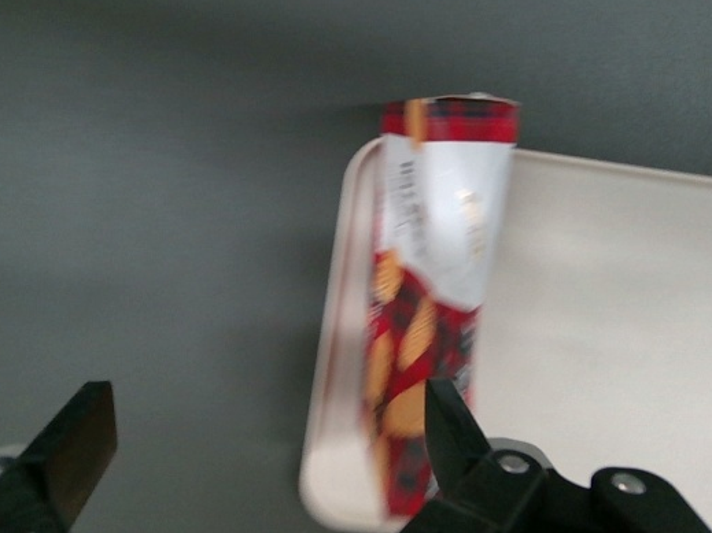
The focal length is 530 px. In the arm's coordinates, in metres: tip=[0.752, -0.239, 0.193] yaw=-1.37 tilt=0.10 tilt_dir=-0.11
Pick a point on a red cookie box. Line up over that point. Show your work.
Red cookie box: at (436, 276)
Spot straight below the gripper: (275, 274)
Offset right in the image ~ 0.075 m
Offset up in the image ~ 0.018 m
Image right, in the arm's axes = (cos(yaw), sin(yaw)) = (cos(-1.37), sin(-1.37)) = (0.199, -0.980)
Image up, in the arm's axes = (-sin(yaw), cos(yaw)) = (0.980, 0.199)
Move = offset right * image right + offset up * image up = 0.075 * (0.199, -0.980) + 0.018 * (0.980, 0.199) = (0.033, -0.070) m
Goal = tip + move = (0.752, -0.239) + (0.033, -0.070) = (0.785, -0.309) m
Length of the move = sqrt(0.033**2 + (-0.070)**2) = 0.077 m
Lined up to begin with (within 0.02 m)? 0.077 >= 0.02, so no
